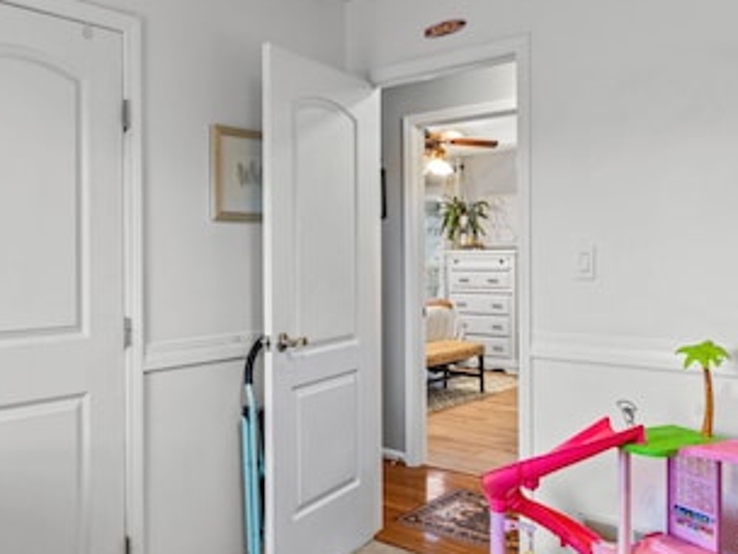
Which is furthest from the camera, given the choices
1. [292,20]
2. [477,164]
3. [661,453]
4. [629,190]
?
[477,164]

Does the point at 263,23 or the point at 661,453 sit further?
the point at 263,23

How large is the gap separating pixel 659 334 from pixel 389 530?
5.36 feet

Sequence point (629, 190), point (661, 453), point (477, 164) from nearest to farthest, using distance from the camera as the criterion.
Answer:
point (661, 453) → point (629, 190) → point (477, 164)

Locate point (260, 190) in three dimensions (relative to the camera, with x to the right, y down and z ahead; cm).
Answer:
(-45, -36, 297)

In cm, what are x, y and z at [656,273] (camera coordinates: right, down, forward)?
(99, -2, 250)

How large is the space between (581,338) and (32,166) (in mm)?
1973

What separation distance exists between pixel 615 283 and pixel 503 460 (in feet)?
7.01

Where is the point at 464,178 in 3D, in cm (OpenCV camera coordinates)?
(113, -118, 847)

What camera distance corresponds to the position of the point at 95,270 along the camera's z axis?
2.39 m

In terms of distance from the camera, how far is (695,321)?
2.43m

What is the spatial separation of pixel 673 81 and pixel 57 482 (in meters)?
2.43

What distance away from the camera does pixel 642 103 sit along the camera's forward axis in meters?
2.51

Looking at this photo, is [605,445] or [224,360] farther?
[224,360]

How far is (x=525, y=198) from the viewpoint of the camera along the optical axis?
2.82 meters

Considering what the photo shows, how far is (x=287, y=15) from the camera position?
3.08m

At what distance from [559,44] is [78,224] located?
6.10 ft

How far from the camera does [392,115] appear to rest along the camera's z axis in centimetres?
444

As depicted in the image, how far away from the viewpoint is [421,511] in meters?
3.70

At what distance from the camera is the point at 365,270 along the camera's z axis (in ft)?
10.8

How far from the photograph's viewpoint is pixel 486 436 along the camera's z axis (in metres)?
5.07

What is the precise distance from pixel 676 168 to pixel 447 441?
2954 mm
